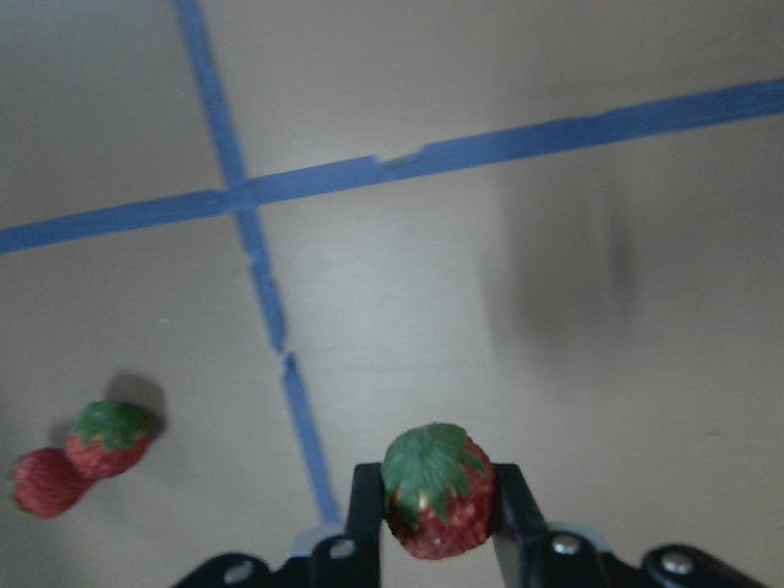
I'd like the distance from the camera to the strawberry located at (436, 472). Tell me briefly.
Looks like 139 millimeters.
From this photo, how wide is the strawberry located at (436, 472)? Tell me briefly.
About 28 millimeters across.
